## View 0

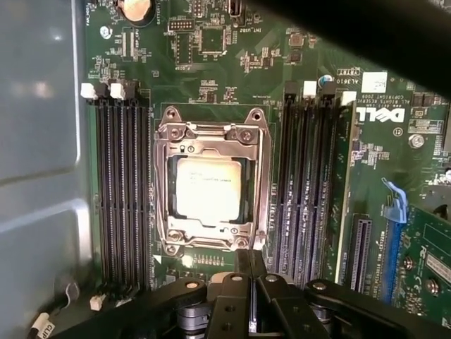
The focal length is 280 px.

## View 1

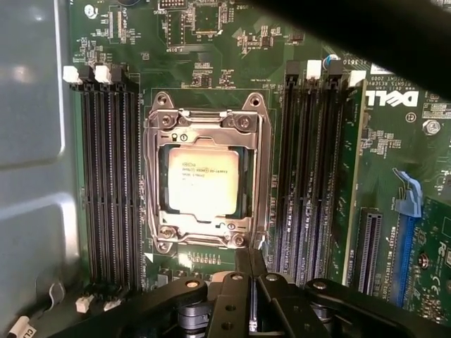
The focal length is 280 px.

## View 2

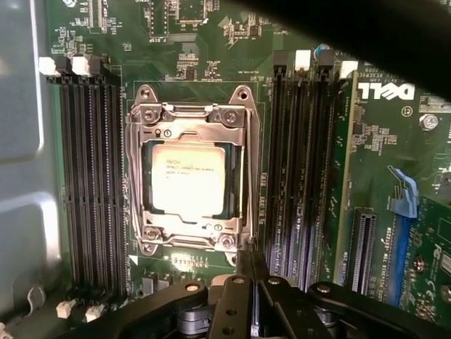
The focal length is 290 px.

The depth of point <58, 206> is 185 mm.
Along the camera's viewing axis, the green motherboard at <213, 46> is 153 mm out.
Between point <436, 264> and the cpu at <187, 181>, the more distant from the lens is the cpu at <187, 181>.
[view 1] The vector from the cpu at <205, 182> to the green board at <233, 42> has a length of 80 mm.
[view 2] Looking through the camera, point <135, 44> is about 161 mm away.
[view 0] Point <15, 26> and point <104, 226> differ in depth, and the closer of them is point <15, 26>.
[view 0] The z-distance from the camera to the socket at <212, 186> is 176 mm.
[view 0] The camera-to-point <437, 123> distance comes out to 156 mm.
